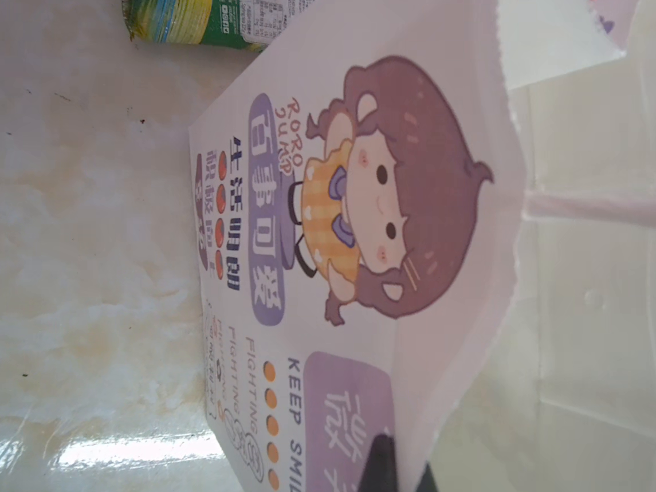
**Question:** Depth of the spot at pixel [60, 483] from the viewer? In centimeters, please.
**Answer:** 28.1 cm

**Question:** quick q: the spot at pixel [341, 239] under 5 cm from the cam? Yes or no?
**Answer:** No

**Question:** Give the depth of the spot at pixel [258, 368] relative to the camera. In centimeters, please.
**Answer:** 17.5 cm

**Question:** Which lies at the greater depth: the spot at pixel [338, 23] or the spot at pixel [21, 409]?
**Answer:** The spot at pixel [21, 409]

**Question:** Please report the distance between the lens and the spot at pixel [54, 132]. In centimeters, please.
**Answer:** 28.0 cm

